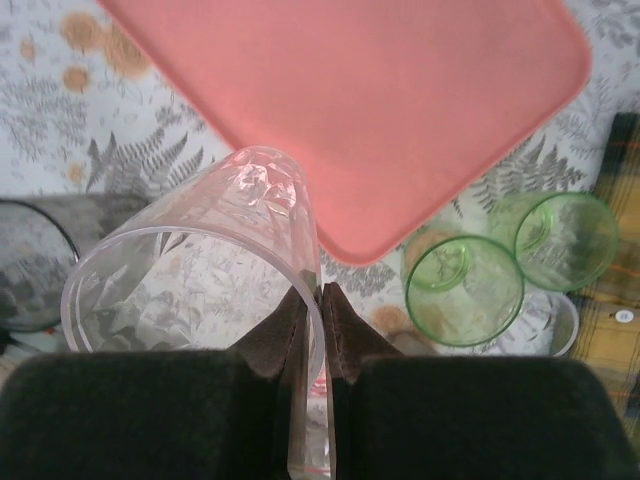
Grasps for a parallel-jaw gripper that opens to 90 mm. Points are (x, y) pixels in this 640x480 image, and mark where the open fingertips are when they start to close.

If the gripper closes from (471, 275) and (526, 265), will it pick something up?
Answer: Yes

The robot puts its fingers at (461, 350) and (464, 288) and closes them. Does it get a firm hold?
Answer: Yes

